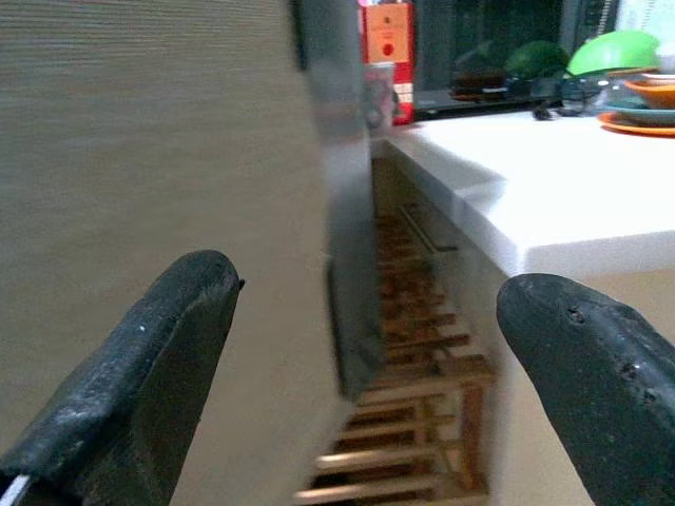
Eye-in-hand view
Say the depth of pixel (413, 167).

about 64.5 centimeters

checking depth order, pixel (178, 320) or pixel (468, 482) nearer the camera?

pixel (178, 320)

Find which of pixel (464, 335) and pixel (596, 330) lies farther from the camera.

pixel (464, 335)

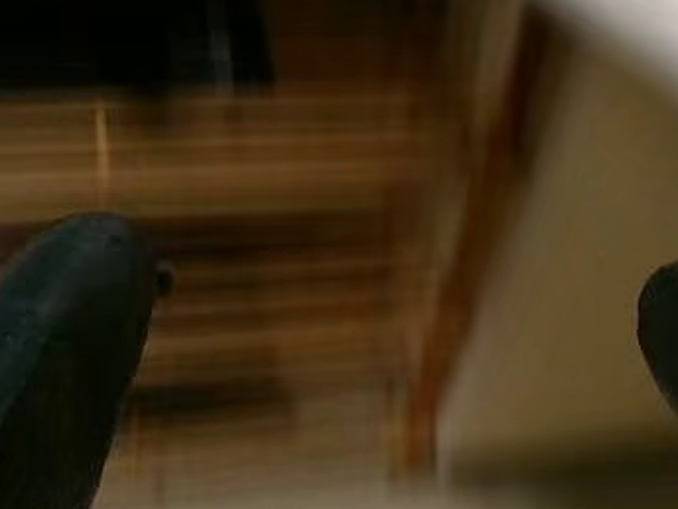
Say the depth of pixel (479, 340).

about 79.2 centimeters

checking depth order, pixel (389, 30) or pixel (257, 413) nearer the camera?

pixel (389, 30)

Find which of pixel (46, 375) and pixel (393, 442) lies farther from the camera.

pixel (393, 442)

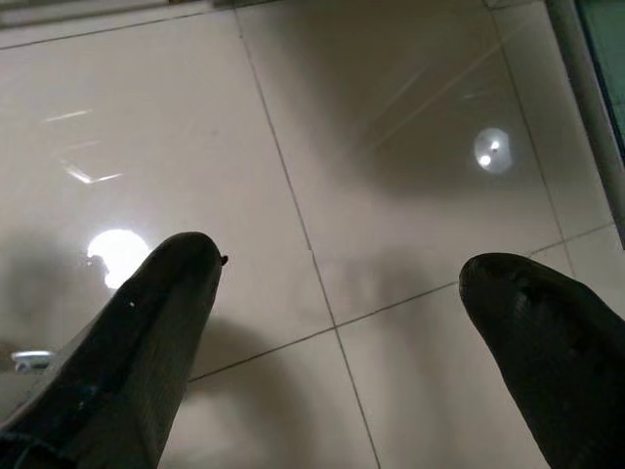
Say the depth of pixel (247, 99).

about 66.9 centimeters

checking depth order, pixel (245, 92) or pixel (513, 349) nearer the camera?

pixel (513, 349)

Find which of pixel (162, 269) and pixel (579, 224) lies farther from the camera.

pixel (579, 224)

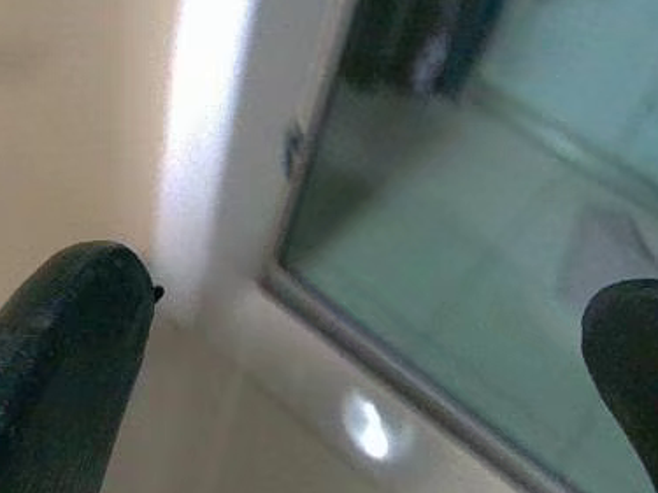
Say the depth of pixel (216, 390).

about 94.8 centimeters

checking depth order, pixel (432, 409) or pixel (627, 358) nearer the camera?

pixel (627, 358)

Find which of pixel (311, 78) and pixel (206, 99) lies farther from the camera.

pixel (311, 78)

